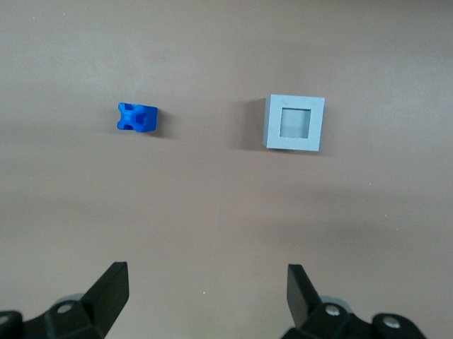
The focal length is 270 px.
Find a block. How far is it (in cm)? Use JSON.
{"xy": [293, 118], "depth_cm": 47.0}
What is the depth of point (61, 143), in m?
0.55
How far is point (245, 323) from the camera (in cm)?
62.3
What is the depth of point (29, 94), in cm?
53.3
